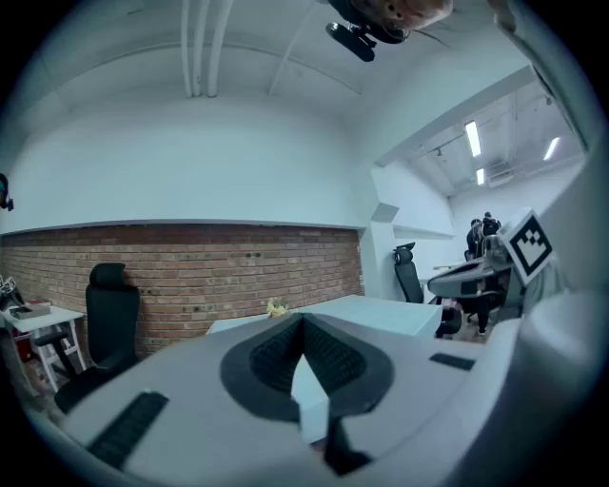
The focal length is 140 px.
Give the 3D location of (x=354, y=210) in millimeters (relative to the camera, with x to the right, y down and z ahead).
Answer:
(501, -327, 1377)

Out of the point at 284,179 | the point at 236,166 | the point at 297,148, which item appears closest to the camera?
the point at 236,166

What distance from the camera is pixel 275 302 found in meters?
0.830

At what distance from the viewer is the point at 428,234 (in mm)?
2495

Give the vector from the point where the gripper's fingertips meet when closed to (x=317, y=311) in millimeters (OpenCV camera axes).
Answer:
(85, 442, 867)

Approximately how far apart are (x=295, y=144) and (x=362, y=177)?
2.552ft

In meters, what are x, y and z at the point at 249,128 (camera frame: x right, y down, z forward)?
(-0.483, -1.014, 1.026)

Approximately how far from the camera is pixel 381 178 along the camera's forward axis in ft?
4.514

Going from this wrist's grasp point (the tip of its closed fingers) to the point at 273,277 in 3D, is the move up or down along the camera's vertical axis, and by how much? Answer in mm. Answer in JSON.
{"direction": "down", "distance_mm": 203}

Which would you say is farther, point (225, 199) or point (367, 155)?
point (367, 155)

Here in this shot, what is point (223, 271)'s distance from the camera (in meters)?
0.900

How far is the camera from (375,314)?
782 mm

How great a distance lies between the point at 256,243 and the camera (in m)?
1.038

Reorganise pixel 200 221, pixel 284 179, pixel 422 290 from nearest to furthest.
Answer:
pixel 200 221 < pixel 284 179 < pixel 422 290

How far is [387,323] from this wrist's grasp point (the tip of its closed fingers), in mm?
764

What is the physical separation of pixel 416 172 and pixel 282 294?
388.6 cm

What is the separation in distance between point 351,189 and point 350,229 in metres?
0.426

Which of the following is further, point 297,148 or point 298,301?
point 297,148

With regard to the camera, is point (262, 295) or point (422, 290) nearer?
point (262, 295)

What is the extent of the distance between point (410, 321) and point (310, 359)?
797mm

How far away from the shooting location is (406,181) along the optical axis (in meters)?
2.234

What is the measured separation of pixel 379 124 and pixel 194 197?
6.521 feet

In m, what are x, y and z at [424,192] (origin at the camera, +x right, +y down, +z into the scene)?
(2.824, -1.192, 2.686)

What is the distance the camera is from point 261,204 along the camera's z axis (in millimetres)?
966

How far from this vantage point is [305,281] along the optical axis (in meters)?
1.159

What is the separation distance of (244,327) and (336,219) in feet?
4.061

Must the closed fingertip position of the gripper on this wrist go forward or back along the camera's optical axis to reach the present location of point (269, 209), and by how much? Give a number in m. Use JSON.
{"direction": "forward", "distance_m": 0.876}
